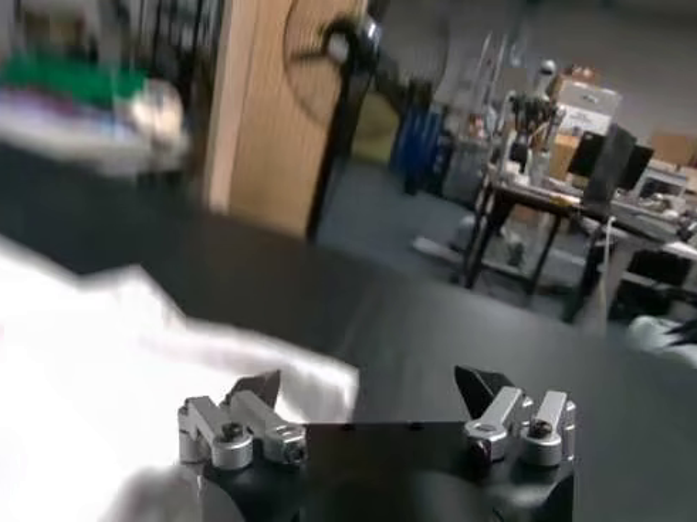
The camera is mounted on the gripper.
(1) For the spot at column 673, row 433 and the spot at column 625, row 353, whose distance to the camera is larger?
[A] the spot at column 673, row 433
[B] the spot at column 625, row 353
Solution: [B] the spot at column 625, row 353
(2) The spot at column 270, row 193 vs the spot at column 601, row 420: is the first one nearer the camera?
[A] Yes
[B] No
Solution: [B] No
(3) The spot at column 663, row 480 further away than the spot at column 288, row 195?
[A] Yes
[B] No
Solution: [B] No
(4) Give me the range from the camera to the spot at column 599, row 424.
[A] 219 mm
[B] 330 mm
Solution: [B] 330 mm
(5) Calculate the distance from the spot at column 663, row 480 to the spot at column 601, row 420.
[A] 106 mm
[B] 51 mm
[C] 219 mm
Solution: [B] 51 mm
